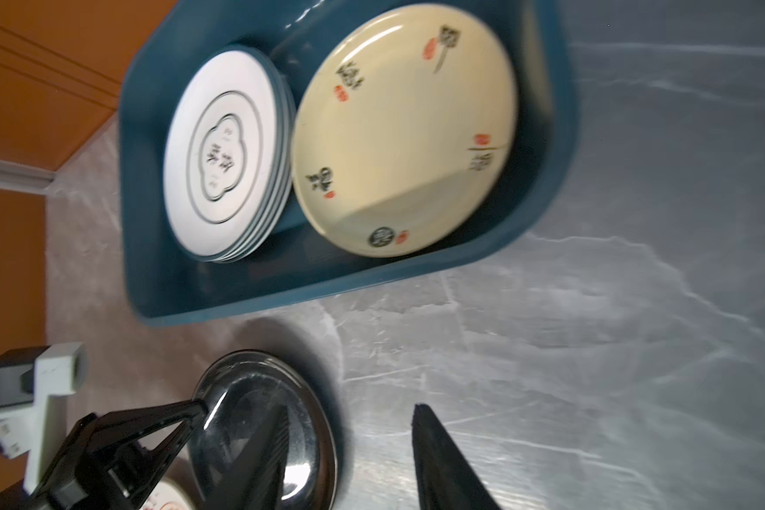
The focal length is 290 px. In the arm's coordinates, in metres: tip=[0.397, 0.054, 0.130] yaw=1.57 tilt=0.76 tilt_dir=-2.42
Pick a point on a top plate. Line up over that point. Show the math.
Top plate: at (407, 119)
Spot straight below the gripper: (440, 345)
Error right in the picture ≈ -0.014 m
Error up in the picture ≈ 0.141 m
Picture right, in the arm's axes = (cos(yaw), sin(yaw)) = (cos(1.57), sin(1.57)) = (0.001, 1.000)
Picture up, in the arm's axes = (-sin(yaw), cos(yaw)) = (-1.000, 0.001)
Move = error right × picture right + error up × picture up = -0.014 × (0.001, 1.000) + 0.141 × (-1.000, 0.001) = (-0.141, -0.014) m
Target = tip + move = (0.397, 0.054) + (-0.141, -0.014) = (0.256, 0.040) m
Length of the move = √((-0.141)² + (-0.014)²) = 0.142 m
Lined up before the move (within 0.02 m)? 0.142 ≥ 0.02, so no
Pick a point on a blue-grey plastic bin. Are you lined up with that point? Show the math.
Blue-grey plastic bin: at (180, 290)
Spot straight below the gripper: (440, 345)
Error right in the picture ≈ -0.252 m
Error up in the picture ≈ 0.031 m
Picture right, in the arm's axes = (cos(yaw), sin(yaw)) = (cos(1.57), sin(1.57)) = (0.001, 1.000)
Picture up, in the arm's axes = (-sin(yaw), cos(yaw)) = (-1.000, 0.001)
Move = error right × picture right + error up × picture up = -0.252 × (0.001, 1.000) + 0.031 × (-1.000, 0.001) = (-0.031, -0.252) m
Target = tip + move = (0.397, 0.054) + (-0.031, -0.252) = (0.366, -0.198) m
Length of the move = √((-0.031)² + (-0.252)²) = 0.254 m
Lined up (within 0.02 m)? 0.254 ≥ 0.02, so no
